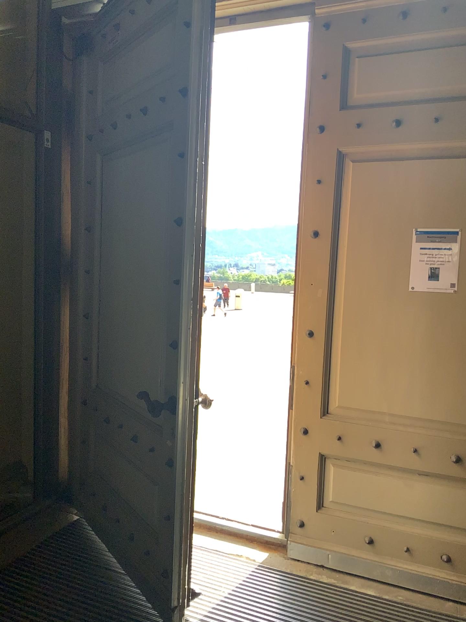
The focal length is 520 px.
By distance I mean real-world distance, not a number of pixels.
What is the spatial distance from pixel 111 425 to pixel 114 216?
1143 mm

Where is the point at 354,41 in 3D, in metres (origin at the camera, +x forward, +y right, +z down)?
(2.55, 0.60, -1.29)

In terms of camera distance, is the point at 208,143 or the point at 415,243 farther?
the point at 415,243

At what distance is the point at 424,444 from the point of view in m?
2.52

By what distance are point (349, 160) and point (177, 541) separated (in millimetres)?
1976

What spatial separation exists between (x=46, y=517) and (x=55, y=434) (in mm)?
481

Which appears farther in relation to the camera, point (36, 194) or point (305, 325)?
point (36, 194)

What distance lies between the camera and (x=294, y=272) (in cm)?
272

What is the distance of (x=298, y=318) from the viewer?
2.71 meters

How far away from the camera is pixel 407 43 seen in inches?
96.5

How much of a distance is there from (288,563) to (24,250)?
239 centimetres

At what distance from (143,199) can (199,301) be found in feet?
2.09

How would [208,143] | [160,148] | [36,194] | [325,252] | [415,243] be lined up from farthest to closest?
1. [36,194]
2. [325,252]
3. [415,243]
4. [160,148]
5. [208,143]

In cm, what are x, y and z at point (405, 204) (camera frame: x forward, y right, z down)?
(250, 83, -48)

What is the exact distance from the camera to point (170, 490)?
2279 millimetres

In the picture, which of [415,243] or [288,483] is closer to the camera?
[415,243]

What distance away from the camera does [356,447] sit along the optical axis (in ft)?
8.71

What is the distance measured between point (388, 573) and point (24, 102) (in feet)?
10.9

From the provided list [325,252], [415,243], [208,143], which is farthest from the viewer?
[325,252]

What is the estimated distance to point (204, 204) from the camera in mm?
2123

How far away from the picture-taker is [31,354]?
329cm

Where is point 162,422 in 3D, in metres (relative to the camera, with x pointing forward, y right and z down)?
(2.32, -0.31, 0.53)

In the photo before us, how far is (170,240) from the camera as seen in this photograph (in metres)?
2.26
